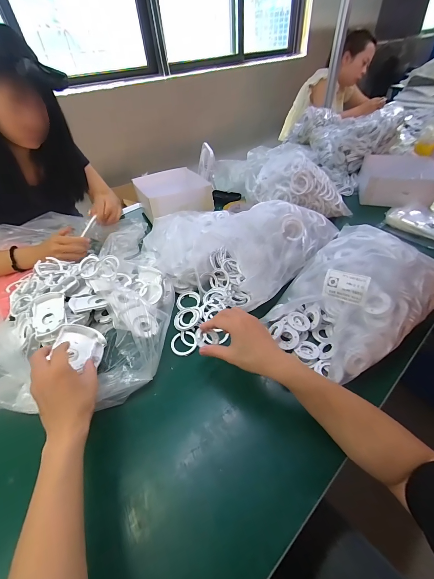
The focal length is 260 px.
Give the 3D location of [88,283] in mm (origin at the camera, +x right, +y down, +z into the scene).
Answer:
(-282, -13, 564)

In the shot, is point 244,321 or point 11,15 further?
point 11,15

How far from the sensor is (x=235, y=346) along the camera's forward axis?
38.0cm

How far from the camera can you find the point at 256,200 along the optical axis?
78.3 cm

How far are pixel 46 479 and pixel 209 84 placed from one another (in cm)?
221.7

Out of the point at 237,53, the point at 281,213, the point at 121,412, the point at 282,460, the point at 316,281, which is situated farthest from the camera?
the point at 237,53

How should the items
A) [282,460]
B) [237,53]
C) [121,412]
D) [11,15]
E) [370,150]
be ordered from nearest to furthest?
[282,460] → [121,412] → [370,150] → [11,15] → [237,53]

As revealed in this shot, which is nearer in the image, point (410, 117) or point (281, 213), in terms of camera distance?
point (281, 213)

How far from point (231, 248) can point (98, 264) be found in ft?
0.98

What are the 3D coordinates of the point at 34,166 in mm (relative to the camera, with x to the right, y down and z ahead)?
(-555, -374, 778)

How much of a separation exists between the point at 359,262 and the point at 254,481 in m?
0.37

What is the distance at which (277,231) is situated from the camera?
0.55 m

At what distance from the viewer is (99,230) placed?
2.449 feet

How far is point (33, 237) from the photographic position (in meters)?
0.78

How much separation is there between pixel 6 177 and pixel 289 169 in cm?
82.0

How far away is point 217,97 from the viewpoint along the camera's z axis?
1.85 m

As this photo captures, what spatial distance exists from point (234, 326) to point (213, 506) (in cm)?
22.9

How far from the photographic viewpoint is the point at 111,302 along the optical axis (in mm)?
530

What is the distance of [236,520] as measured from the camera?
1.034ft

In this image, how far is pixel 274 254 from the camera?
531 millimetres

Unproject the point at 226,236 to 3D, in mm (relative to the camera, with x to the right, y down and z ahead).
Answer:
(20, -103, 504)

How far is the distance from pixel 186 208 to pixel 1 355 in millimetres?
561

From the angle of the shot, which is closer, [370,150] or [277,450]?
[277,450]
